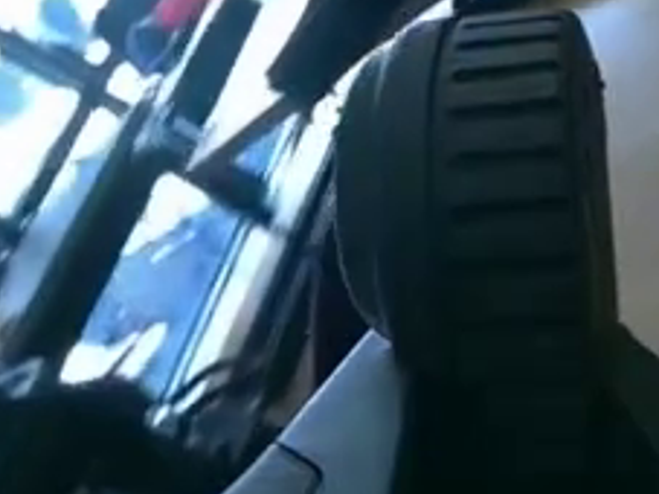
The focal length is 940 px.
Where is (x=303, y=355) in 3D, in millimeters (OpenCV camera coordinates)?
(-17, 77, 683)

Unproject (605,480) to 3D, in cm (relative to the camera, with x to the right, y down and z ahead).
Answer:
(2.5, 2.1, 8.4)

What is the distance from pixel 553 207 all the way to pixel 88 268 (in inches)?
36.75

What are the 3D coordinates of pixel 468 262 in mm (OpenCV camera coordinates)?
(13, 1, 89)

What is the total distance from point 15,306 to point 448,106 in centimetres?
94.7

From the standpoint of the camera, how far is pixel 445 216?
0.294 feet

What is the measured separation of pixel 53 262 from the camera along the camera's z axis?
981 mm

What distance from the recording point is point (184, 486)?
0.640m

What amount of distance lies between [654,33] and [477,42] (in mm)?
433

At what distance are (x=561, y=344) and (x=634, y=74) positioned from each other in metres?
0.440

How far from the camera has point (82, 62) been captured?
3.643 meters

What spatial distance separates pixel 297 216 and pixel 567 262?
0.733 m

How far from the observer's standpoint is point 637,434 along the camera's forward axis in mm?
77

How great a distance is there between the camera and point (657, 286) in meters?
0.395

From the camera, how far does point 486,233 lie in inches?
3.48

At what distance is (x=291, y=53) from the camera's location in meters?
0.372

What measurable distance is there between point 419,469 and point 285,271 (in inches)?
27.53

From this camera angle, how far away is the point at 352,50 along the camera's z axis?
0.351 m
